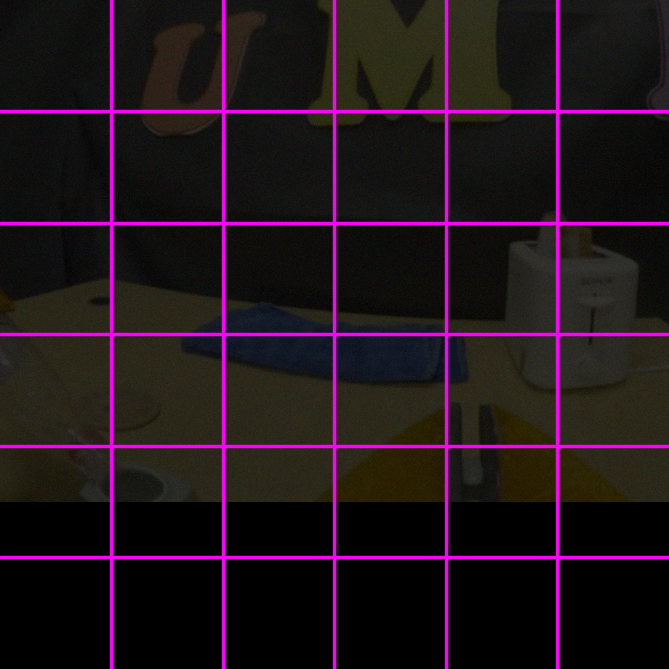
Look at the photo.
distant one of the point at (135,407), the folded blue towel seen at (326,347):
the folded blue towel seen at (326,347)
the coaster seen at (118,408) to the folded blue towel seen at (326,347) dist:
29.0 cm
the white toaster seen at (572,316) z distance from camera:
41.8 cm
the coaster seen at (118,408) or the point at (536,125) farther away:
the point at (536,125)
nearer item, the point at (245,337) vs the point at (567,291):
the point at (567,291)
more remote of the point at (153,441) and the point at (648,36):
the point at (648,36)
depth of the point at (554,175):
60.4 cm
